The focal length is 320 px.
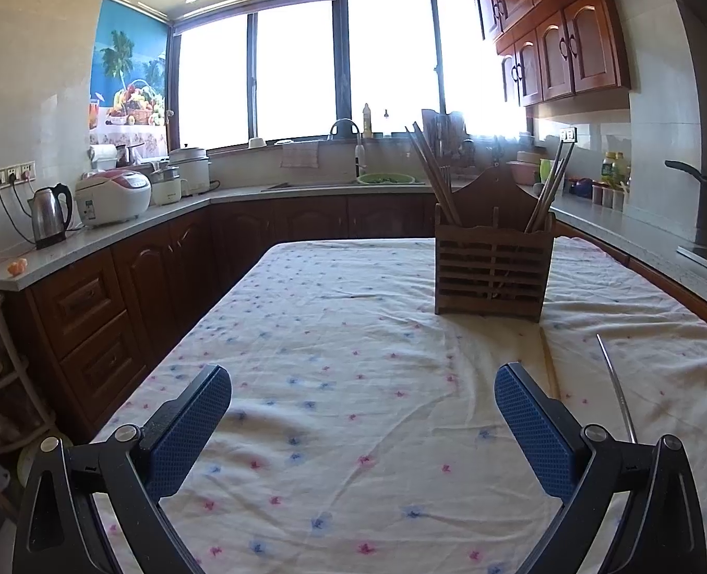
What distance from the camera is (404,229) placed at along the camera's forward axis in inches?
60.55

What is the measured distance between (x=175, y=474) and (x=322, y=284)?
0.473 meters

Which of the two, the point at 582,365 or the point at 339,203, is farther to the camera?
the point at 339,203

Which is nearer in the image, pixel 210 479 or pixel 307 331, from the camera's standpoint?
pixel 210 479

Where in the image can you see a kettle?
[50, 216]

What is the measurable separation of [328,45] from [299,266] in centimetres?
211.5

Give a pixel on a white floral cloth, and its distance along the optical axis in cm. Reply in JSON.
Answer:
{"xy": [349, 349], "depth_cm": 35.8}

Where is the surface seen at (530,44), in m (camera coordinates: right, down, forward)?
(0.941, -1.282, 1.155)

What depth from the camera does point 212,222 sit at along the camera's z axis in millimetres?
1599

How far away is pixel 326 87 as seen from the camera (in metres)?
1.998

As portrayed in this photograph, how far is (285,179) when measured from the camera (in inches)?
80.42

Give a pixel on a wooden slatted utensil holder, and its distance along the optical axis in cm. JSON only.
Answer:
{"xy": [493, 270], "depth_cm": 37.8}

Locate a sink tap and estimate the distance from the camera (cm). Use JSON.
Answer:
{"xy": [360, 159], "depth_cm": 184.5}

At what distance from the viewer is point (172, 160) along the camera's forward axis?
1.689 m

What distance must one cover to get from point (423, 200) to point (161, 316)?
4.200 ft

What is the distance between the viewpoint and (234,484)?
0.627 ft

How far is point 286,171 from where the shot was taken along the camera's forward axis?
2022 mm

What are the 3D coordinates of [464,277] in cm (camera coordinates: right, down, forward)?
(14.1, -1.2, 39.4)

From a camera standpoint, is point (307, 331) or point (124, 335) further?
point (124, 335)

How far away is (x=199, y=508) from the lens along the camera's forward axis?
0.167 meters

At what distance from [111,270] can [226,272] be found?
0.825 m
